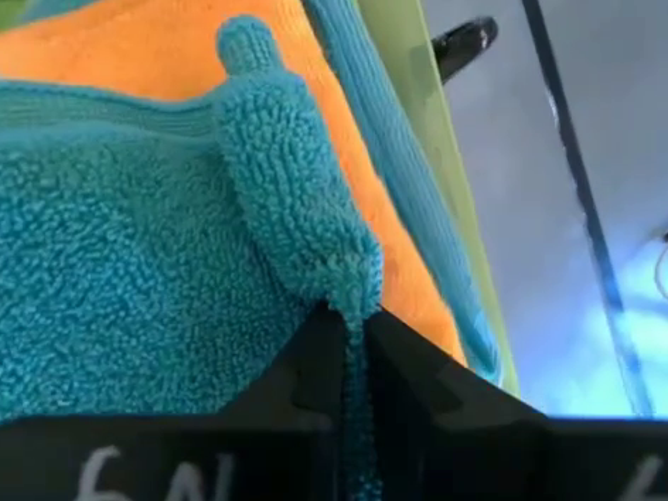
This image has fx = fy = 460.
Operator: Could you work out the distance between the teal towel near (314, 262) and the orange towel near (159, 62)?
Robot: 0.07 m
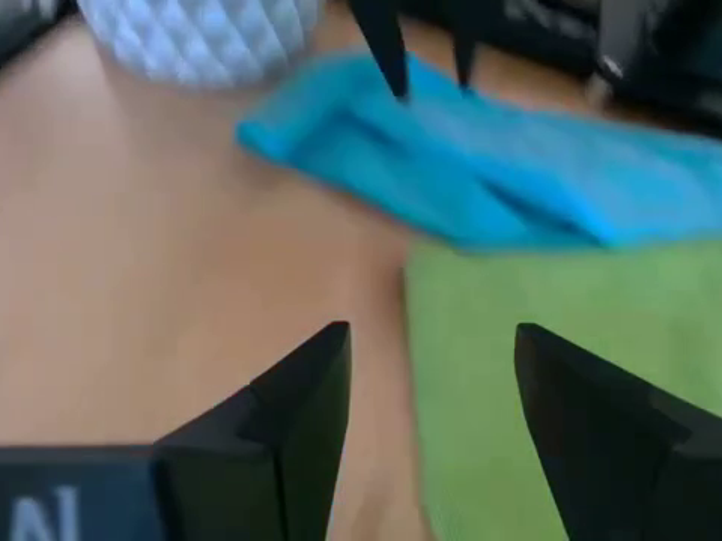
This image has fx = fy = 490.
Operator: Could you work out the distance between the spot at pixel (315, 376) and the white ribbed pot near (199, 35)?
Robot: 0.21 m
